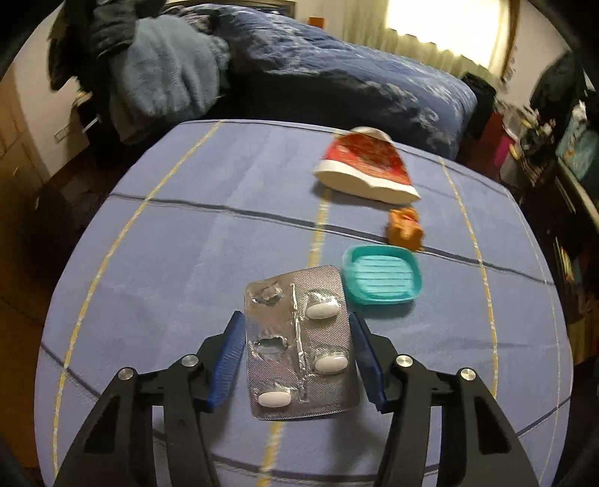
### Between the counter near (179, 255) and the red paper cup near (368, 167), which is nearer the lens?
The counter.

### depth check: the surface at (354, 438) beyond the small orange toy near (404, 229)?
No.

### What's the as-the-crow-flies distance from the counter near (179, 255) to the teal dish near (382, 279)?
13.8cm.

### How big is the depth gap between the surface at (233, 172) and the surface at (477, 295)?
5.7cm.

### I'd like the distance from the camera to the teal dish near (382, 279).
13.9cm.

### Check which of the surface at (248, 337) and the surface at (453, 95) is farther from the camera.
The surface at (453, 95).

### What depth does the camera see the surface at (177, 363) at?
7.2cm.

